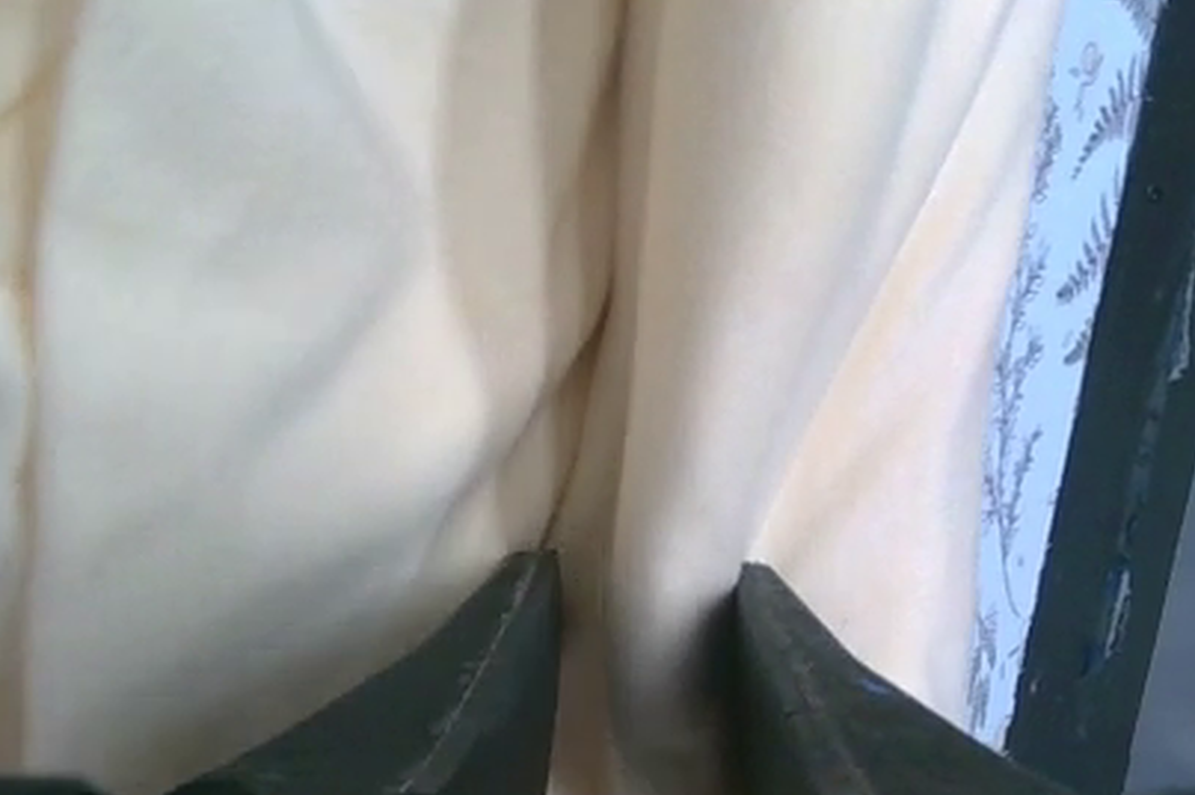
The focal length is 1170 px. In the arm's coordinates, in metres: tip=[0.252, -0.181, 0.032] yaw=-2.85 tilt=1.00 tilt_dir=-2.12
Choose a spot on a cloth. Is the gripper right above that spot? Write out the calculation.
Cloth: pixel (321, 170)
Spot straight below the gripper: (568, 562)
Offset right in the image ≈ -0.036 m
Offset up in the image ≈ 0.053 m
Image right, in the arm's axes = (cos(yaw), sin(yaw)) = (cos(-2.85), sin(-2.85)) = (-0.958, -0.287)
Image up, in the arm's axes = (-sin(yaw), cos(yaw)) = (0.287, -0.958)
Move = offset right × image right + offset up × image up = -0.036 × (-0.958, -0.287) + 0.053 × (0.287, -0.958) = (0.050, -0.040) m
Goal = tip + move = (0.252, -0.181) + (0.050, -0.040) = (0.302, -0.221) m
Distance to move = √(0.050² + (-0.040)²) = 0.064 m
Lined up (within 0.02 m)? 0.064 ≥ 0.02, so no
